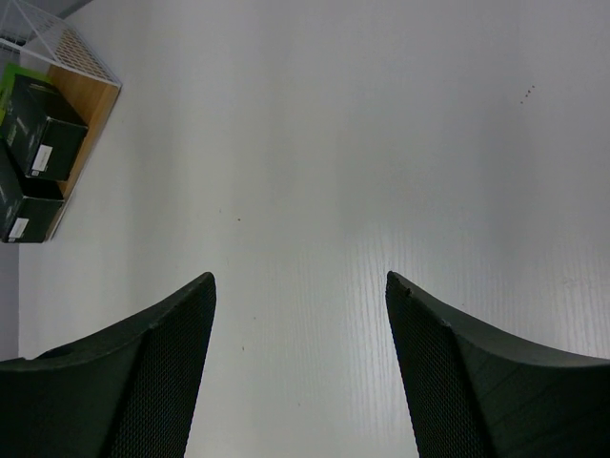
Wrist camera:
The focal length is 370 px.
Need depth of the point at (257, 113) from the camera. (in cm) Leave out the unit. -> 39.6
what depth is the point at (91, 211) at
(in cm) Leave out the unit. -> 56.1
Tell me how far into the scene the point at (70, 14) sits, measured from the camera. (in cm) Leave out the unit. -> 61.1
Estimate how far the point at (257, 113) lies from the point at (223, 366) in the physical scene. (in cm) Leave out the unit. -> 27.9
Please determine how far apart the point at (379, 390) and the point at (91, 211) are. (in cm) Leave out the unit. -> 48.5
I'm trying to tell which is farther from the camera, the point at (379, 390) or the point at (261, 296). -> point at (261, 296)
